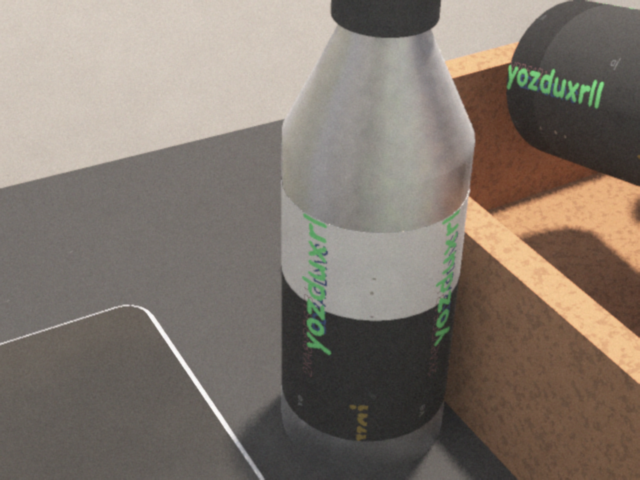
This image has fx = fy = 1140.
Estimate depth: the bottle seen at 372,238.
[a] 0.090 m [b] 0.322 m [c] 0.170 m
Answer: b
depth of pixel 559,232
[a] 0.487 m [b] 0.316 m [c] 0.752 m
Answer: a
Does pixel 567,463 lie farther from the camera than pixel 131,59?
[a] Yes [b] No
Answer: b
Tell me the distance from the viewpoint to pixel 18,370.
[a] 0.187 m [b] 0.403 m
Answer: b
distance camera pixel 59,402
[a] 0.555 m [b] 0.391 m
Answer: b
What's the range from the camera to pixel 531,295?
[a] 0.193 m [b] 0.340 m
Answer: b
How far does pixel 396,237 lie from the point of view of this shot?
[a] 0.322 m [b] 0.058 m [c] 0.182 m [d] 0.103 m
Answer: a
